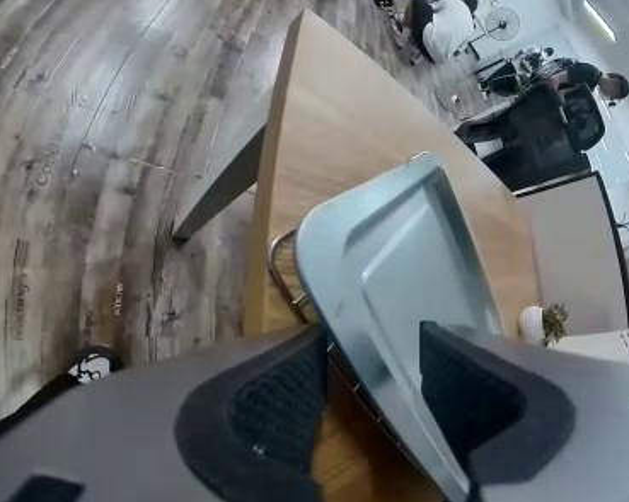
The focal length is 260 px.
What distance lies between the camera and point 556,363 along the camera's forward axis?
0.056 metres

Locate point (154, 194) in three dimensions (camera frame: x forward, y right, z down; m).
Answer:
(0.729, -0.484, -0.149)

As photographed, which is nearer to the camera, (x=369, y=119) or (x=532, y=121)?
(x=369, y=119)

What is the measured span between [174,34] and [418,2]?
2101 millimetres

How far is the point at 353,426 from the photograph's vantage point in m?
0.138

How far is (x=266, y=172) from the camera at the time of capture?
13.7 centimetres

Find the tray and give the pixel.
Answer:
(394, 264)

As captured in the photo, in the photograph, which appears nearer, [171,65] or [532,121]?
[171,65]

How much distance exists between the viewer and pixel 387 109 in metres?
0.202

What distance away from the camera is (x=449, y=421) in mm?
90

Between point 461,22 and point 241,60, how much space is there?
1903mm

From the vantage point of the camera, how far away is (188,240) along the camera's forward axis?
0.773m

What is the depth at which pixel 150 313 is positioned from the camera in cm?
69.2

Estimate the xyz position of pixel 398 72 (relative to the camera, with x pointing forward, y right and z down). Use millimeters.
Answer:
(1702, 638, -1465)

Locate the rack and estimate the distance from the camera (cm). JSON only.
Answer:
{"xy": [278, 268], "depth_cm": 12.7}

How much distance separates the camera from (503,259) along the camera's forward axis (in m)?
0.355

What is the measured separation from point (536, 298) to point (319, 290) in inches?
26.53

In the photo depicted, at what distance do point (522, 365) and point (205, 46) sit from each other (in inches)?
49.52

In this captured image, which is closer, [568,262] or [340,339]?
[340,339]
